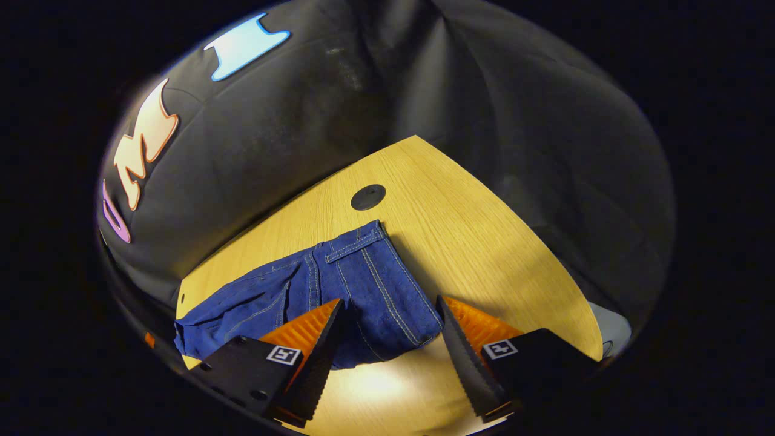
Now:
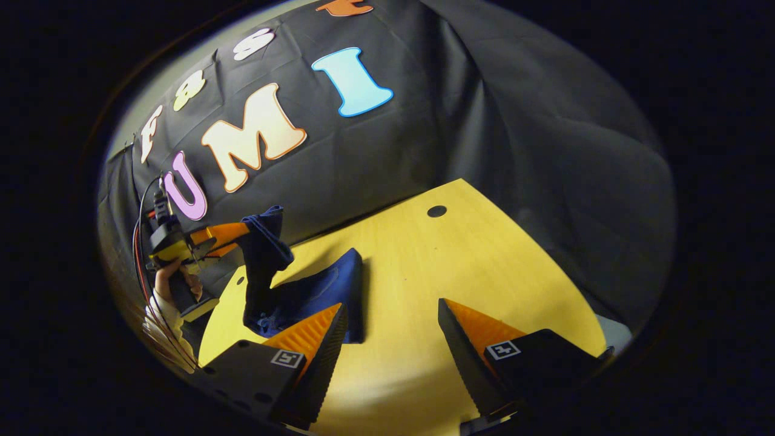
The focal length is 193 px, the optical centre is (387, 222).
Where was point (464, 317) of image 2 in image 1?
on the gripper
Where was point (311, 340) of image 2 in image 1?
on the gripper
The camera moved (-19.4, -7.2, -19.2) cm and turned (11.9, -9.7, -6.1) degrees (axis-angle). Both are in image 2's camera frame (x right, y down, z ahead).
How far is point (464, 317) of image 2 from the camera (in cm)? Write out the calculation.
Same point in image 1: it moves with the camera, so can't triangulate
Depth by eye: about 10.9 cm
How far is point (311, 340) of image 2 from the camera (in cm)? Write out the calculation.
Same point in image 1: it moves with the camera, so can't triangulate
Depth by eye: about 8.6 cm
